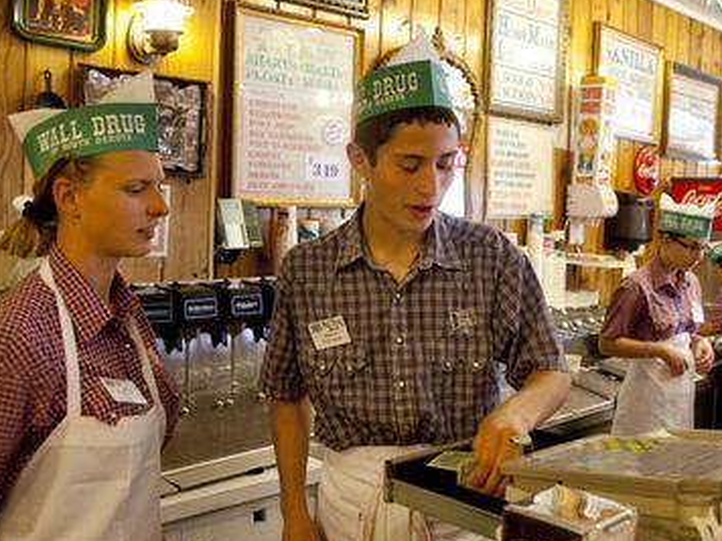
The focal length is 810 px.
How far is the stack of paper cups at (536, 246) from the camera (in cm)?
429.3
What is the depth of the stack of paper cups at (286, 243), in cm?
316.8
